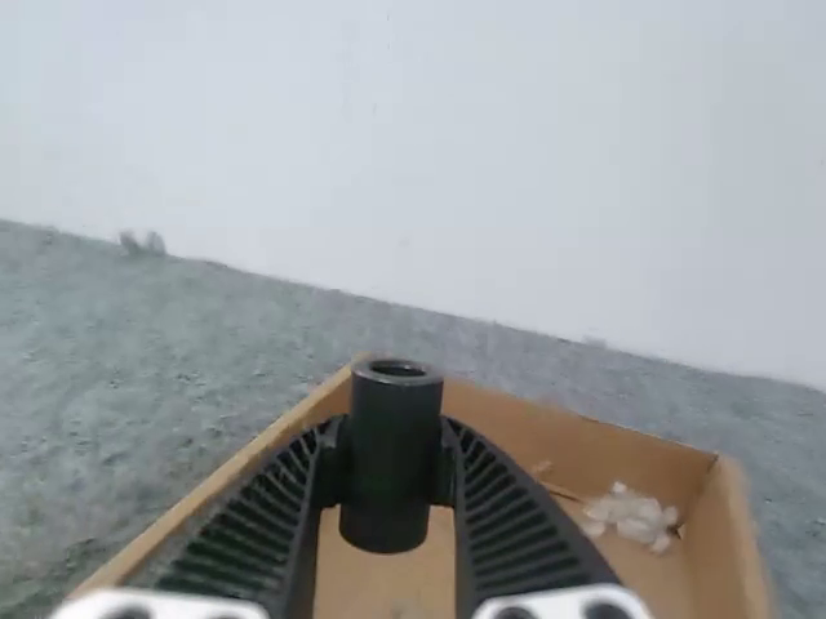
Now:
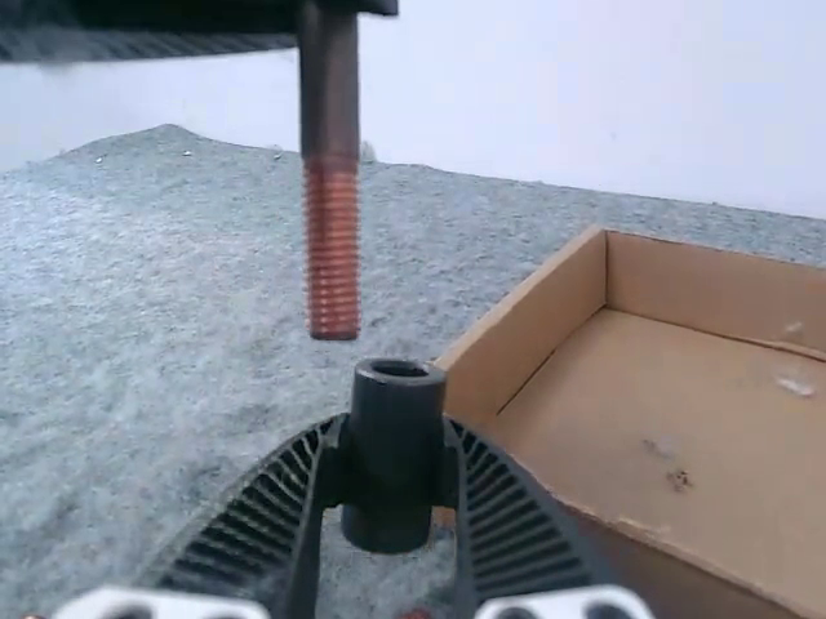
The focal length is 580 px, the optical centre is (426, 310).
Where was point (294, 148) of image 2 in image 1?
[72, 231]
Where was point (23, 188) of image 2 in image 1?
out of view
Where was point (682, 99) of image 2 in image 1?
[464, 227]
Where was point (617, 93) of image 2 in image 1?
[408, 214]
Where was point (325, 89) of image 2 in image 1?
moved
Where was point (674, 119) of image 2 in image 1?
[458, 243]
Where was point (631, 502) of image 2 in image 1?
out of view
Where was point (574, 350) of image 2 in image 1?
hidden
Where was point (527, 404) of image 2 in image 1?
hidden
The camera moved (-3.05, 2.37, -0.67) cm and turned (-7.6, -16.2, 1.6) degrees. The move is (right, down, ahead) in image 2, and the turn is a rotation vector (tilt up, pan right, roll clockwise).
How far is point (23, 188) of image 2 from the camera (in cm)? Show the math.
Same point in image 1: out of view, so can't triangulate
Depth by eye ≈ 51.5 cm
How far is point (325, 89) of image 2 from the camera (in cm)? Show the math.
Same point in image 1: it moved, so can't triangulate
Depth by eye ≈ 8.7 cm
